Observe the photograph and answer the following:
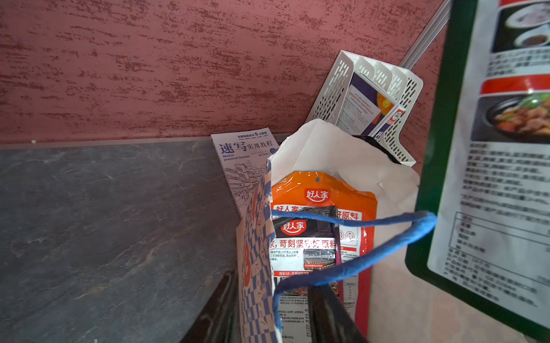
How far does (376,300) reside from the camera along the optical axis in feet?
1.00

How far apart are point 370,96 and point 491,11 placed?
0.44 meters

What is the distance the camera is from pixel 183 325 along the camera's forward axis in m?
0.30

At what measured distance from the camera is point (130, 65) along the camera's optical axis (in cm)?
39.2

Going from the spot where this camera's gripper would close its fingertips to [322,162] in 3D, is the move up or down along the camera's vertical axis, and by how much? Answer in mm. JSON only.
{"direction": "up", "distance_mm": 62}

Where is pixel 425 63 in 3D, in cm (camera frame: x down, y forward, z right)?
(-34.9, 66.7, 52.9)

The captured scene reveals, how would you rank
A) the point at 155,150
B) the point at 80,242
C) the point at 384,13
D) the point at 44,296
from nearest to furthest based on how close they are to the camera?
the point at 44,296 → the point at 80,242 → the point at 155,150 → the point at 384,13

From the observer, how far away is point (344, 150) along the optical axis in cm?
29.1

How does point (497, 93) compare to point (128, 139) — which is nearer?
point (497, 93)

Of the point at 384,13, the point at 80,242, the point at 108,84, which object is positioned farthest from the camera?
the point at 384,13

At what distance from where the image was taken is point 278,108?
25.04 inches

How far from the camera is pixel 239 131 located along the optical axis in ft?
2.10

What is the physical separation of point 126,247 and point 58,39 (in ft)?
1.16

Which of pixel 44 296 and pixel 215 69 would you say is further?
pixel 215 69

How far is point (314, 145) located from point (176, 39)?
34.9 cm

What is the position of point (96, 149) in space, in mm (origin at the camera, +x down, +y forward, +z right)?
(-44, 436, -399)

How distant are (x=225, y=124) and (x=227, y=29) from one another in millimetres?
243

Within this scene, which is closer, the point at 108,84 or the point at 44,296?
the point at 44,296

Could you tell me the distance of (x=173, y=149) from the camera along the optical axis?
502 millimetres

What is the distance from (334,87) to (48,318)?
2.414 feet

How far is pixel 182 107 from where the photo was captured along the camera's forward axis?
1.642ft

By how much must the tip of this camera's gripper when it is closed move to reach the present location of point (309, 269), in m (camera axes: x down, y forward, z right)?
(0.096, 0.207, 0.057)

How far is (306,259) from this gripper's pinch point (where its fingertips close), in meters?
0.23

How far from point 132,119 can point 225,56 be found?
269 mm

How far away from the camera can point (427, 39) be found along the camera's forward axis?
641 millimetres

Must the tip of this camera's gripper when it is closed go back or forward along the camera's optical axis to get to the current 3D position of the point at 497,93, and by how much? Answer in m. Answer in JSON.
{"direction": "forward", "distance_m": 0.029}

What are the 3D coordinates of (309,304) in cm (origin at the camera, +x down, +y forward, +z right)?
(5.7, 8.8, 1.6)
